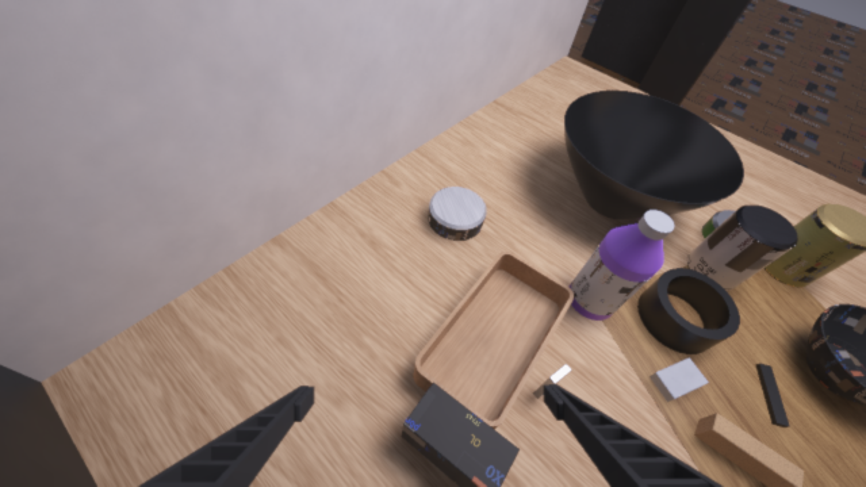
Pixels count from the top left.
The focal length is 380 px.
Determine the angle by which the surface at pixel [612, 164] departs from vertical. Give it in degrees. 38 deg
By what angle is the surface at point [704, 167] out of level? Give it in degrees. 59 deg
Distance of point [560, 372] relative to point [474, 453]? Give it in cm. 12.4 centimeters
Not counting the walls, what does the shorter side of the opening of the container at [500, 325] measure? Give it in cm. 9.8 centimeters
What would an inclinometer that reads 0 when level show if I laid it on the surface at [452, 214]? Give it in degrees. 0 deg
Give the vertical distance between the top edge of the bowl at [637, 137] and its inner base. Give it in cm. 12.3 centimeters
